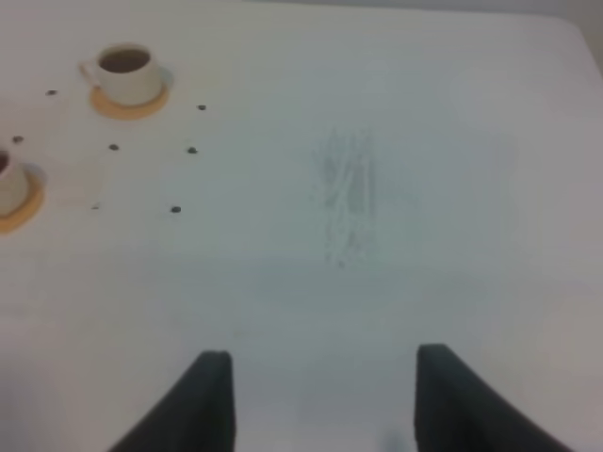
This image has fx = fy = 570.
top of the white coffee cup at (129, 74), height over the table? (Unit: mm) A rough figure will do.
Its top is 45mm up.
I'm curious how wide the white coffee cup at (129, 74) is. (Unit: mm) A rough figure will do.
56mm, roughly.
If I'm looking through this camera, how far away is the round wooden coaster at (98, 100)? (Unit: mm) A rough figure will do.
I'd estimate 547mm.
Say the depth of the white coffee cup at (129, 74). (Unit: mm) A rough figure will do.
Estimated at 512mm.
